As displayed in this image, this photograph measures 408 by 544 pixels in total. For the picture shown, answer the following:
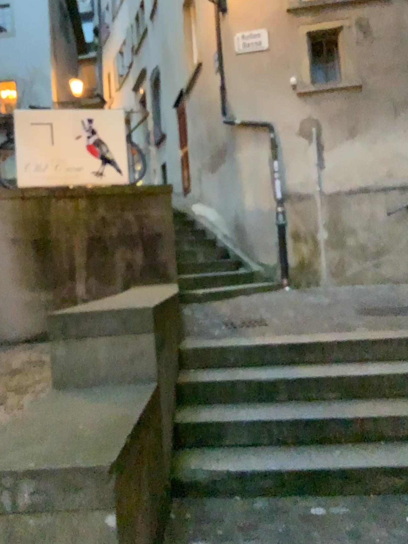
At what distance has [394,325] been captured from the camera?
382cm

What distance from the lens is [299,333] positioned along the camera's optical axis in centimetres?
384

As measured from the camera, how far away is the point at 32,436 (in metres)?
1.72

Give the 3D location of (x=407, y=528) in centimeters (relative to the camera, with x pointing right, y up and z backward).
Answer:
(87, -110, -229)

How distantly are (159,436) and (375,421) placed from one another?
3.96 feet

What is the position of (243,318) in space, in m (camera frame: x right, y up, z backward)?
(0.35, -0.41, -4.68)

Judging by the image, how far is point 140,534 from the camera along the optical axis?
1.68 meters

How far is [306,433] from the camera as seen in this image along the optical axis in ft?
9.60

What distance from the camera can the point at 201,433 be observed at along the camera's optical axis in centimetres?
298

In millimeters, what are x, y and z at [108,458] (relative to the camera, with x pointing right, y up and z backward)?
(-272, -530, -1513)

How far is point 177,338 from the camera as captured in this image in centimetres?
351

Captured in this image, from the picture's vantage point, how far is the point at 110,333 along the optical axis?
2414mm

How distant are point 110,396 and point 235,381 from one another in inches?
50.7

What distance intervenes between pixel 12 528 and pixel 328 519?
4.91ft

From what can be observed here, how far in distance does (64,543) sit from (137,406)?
617 mm

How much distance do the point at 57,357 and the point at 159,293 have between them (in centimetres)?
102

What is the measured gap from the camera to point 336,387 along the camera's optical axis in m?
3.21

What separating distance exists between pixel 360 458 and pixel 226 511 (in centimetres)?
76
